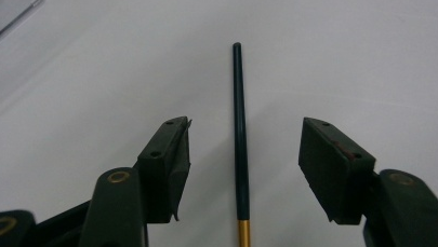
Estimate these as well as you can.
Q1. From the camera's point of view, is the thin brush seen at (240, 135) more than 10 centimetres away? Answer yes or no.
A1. yes

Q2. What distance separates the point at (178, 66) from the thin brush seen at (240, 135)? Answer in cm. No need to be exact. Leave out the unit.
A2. 6

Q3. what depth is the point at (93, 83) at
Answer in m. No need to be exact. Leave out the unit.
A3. 0.16

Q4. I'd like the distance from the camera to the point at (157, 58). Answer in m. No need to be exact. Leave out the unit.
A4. 0.16

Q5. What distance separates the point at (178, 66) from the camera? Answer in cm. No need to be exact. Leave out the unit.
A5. 15

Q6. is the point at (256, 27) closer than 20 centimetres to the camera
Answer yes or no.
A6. yes

